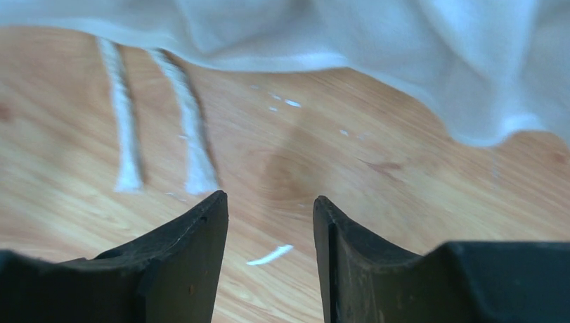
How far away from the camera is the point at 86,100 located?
198 millimetres

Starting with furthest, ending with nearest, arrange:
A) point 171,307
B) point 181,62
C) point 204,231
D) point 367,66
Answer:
point 181,62 → point 367,66 → point 204,231 → point 171,307

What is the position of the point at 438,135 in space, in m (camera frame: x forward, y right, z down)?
(0.196, 0.100, -0.017)

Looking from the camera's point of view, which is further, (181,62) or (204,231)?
(181,62)

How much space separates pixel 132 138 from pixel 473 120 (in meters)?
0.194

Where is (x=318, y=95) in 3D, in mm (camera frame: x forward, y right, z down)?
(194, 21, -42)

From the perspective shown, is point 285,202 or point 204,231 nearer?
point 204,231

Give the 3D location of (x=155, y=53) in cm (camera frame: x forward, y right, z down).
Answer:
(19.2, -8.3, -7.0)

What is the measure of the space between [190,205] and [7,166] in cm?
13.2

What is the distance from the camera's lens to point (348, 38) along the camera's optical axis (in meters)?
0.107

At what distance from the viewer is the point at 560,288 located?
0.031 metres

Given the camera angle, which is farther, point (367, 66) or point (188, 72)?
point (188, 72)

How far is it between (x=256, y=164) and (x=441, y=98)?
4.67 inches

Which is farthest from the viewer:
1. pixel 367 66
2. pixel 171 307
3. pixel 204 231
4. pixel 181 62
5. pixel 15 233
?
pixel 15 233

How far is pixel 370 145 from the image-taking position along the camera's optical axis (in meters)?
0.198

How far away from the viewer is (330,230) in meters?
0.096

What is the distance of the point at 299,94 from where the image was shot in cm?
19.4

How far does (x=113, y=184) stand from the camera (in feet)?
0.681

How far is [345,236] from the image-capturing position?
89mm

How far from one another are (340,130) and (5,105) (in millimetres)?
226

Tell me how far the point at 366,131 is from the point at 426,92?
70 mm

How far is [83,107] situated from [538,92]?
0.779 ft

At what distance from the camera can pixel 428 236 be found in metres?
0.208
